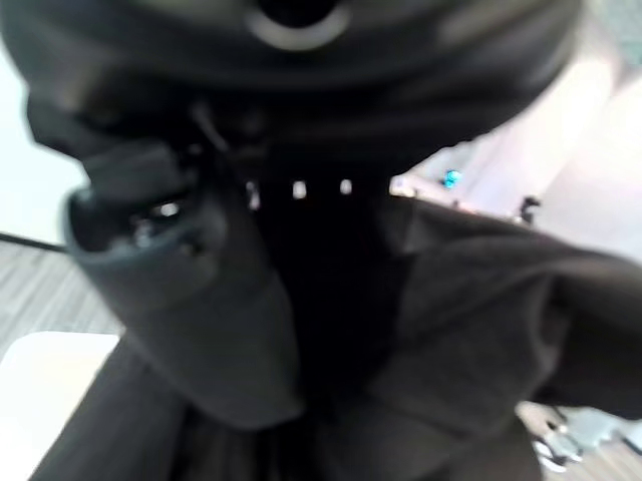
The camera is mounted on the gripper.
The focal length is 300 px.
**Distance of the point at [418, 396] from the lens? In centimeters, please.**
7.3 centimeters

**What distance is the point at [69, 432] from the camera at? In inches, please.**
3.1 inches

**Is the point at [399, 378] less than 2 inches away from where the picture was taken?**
Nope

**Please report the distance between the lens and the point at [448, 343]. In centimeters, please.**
7.1 centimeters

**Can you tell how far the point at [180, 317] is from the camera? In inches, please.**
2.5 inches

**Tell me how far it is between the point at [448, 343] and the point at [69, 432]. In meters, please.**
0.100 meters

